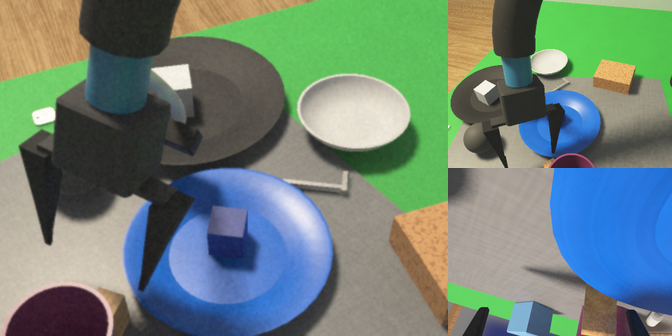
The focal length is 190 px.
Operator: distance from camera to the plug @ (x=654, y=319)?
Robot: 19.2 centimeters
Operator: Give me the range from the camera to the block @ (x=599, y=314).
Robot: 14.7 centimeters
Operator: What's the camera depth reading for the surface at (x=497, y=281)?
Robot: 20.0 centimeters
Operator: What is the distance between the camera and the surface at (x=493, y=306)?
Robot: 31.4 centimeters
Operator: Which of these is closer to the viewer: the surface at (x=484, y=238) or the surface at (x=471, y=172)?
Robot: The surface at (x=471, y=172)
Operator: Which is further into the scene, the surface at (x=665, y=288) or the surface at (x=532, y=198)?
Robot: The surface at (x=665, y=288)
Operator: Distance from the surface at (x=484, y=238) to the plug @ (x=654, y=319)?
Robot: 17.3 centimeters
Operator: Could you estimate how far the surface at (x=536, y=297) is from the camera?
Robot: 22.6 centimeters
